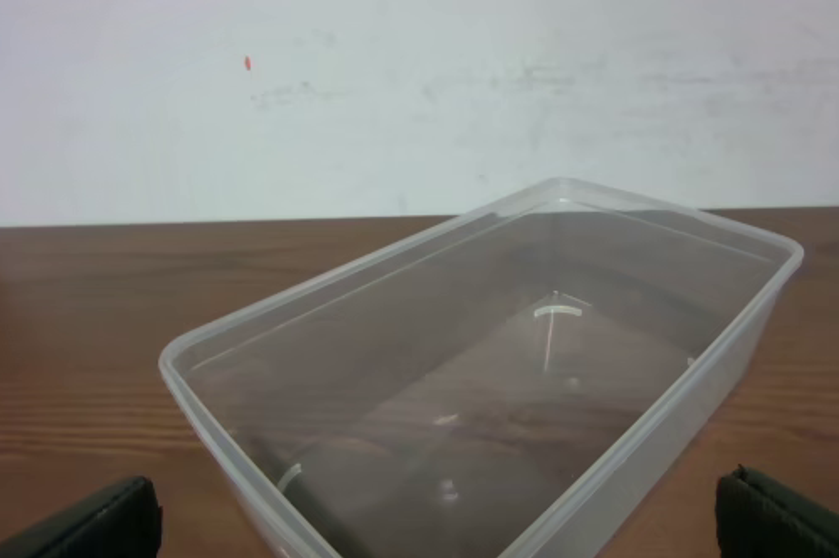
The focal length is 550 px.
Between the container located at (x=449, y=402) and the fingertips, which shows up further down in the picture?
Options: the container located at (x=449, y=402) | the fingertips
the fingertips
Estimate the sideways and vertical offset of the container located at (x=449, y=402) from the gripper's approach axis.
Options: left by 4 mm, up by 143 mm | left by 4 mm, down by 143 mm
left by 4 mm, down by 143 mm
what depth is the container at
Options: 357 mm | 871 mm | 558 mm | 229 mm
357 mm
